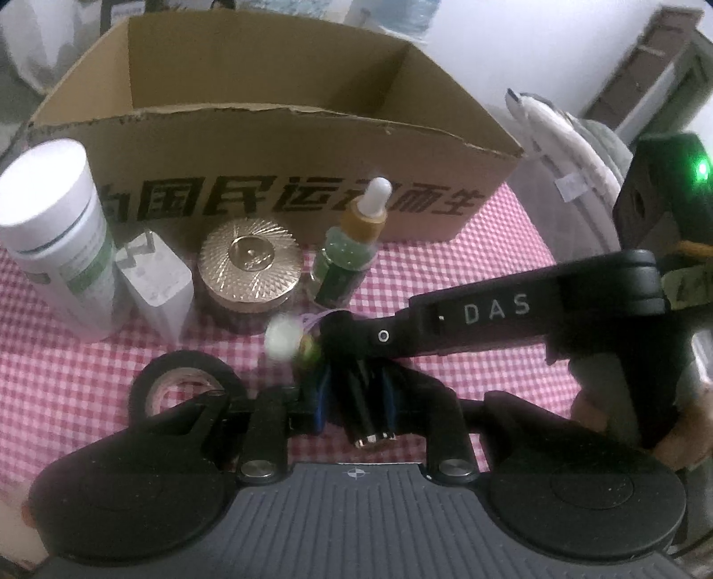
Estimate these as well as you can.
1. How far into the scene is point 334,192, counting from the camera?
195 millimetres.
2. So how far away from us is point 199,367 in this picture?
158 millimetres.
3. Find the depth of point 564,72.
1738 millimetres.
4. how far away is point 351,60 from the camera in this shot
302 millimetres.
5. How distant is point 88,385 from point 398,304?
213 millimetres.
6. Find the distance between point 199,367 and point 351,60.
335 millimetres.
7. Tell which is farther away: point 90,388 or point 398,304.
Point 398,304.
